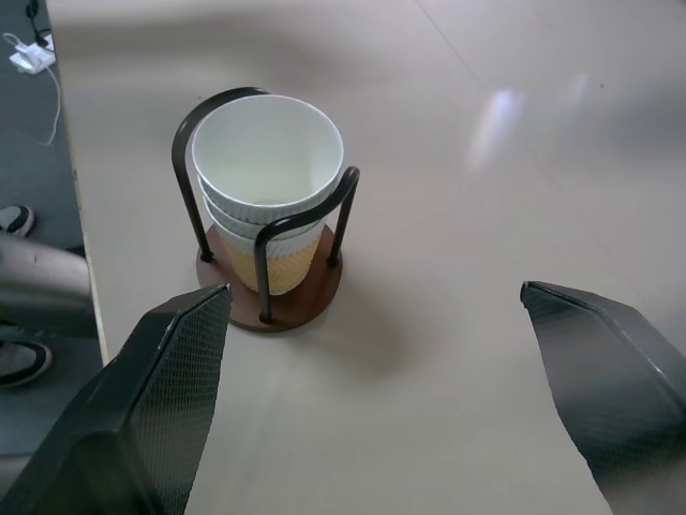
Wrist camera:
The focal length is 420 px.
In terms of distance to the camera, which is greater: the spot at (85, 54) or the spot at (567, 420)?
The spot at (85, 54)
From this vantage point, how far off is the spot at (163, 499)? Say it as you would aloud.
Six centimetres
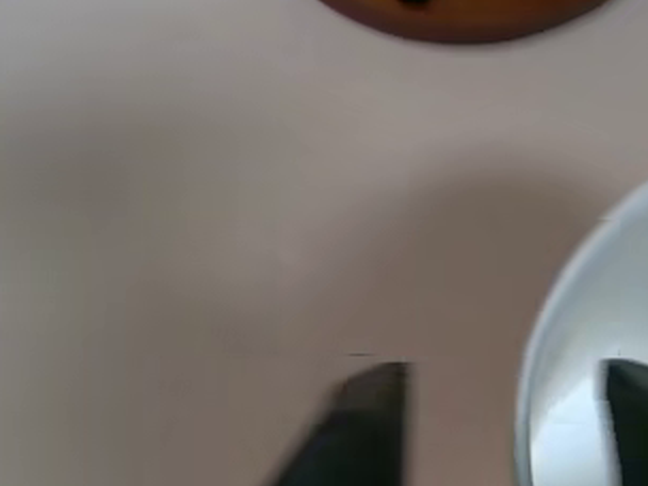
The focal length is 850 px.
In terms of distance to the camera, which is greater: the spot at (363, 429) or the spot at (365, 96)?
The spot at (365, 96)
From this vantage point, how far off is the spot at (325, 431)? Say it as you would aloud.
Eight centimetres
